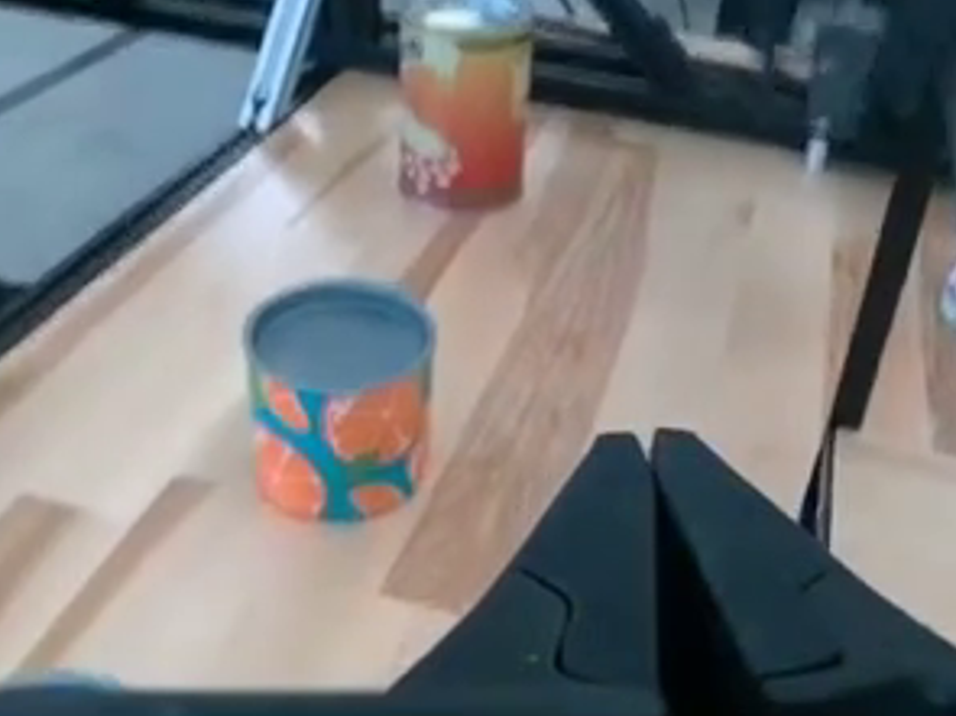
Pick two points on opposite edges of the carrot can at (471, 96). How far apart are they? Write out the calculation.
Real span ≈ 6.2 cm
Edge pixels: (405, 95), (528, 98)
Apparent span = sqrt((528 - 405)^2 + (98 - 95)^2) = 123 px
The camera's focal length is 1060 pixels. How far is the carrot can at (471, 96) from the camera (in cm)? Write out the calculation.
Distance = focal length * real span / apparent span = 1060 * 6.2 / 123 = 53.4 cm
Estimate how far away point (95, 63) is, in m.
2.892
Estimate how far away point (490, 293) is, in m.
0.493
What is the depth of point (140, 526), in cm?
35.3
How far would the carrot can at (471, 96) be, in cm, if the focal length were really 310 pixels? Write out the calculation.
Distance = focal length * real span / apparent span = 310 * 6.2 / 123 = 15.6 cm
